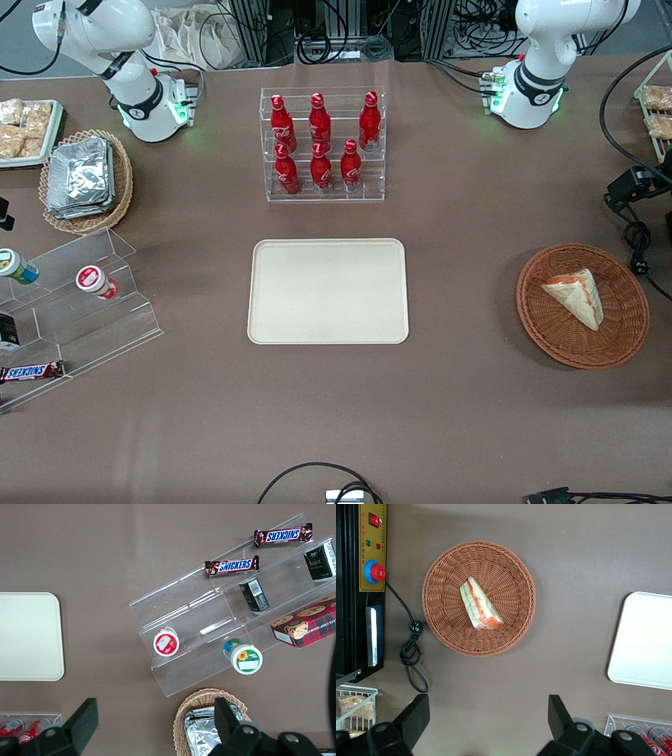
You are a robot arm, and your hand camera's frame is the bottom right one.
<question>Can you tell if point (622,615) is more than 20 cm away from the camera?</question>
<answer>Yep</answer>
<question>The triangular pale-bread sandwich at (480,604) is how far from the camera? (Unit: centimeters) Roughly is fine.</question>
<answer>47 cm</answer>
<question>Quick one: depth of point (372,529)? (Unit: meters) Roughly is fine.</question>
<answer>0.48 m</answer>
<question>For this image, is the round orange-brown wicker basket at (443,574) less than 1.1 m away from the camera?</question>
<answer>Yep</answer>
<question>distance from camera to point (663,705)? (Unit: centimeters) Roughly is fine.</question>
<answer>61 cm</answer>
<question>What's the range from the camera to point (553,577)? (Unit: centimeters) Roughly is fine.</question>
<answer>55 cm</answer>
